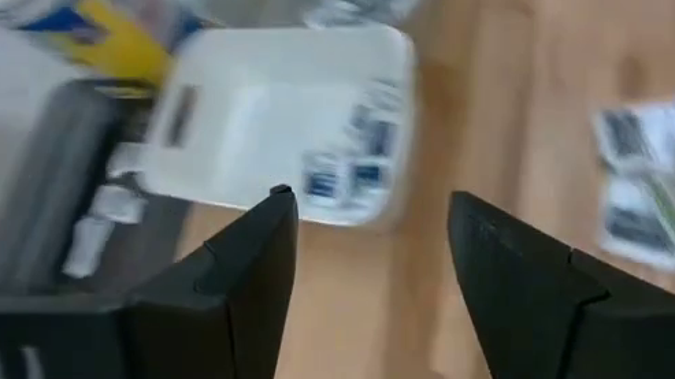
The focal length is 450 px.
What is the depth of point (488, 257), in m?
0.084
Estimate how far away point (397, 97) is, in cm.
35.2
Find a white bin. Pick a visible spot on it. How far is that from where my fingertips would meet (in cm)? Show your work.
Where the fingertips would meet: pixel (379, 217), depth ≈ 11.0 cm
White bin: pixel (267, 86), depth ≈ 40.9 cm
Forward = object depth - fingertip depth = 40.9 - 11.0 = 29.9 cm
Right of the fingertips ≈ -7.5 cm
Down from the fingertips ≈ -6.8 cm
Total distance = √(forward² + right² + down²) = √(29.9² + (-7.5)² + (-6.8)²) = 31.6 cm
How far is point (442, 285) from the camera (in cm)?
30.8
